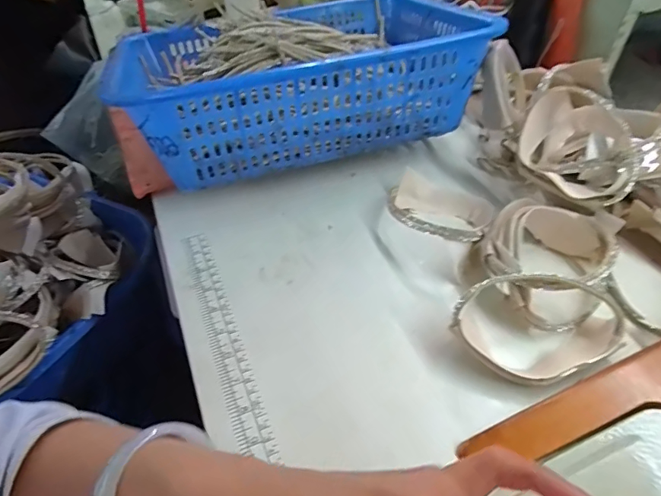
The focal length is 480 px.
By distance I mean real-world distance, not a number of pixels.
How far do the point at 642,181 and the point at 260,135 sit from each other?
14.48 inches

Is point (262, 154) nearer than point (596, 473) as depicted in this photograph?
No

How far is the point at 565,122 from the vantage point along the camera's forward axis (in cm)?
48.5

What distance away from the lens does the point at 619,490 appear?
29.2 cm

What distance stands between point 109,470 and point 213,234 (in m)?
0.301

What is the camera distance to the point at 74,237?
636 millimetres

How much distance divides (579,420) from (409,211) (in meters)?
0.246

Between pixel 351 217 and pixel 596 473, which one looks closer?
pixel 596 473

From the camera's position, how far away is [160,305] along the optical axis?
57.6 centimetres

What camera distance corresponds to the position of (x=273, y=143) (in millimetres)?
478

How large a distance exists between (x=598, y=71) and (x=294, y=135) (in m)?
0.322

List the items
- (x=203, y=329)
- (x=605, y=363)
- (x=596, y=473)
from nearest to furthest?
(x=596, y=473)
(x=605, y=363)
(x=203, y=329)

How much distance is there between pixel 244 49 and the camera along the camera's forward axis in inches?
20.34

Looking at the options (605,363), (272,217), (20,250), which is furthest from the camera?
(20,250)

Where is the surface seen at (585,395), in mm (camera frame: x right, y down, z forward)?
(185, 107, 344)

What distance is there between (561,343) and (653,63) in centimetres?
72.0

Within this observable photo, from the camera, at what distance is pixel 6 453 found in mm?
236

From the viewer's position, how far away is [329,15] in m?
0.673

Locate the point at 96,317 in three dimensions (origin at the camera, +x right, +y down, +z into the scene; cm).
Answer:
(-27.2, 8.1, 55.1)

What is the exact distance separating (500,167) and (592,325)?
21.0 cm

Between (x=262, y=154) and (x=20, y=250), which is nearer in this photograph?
(x=262, y=154)

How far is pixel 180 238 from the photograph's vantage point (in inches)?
19.07

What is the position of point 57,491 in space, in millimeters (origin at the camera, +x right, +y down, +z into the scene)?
(-136, 121, 236)
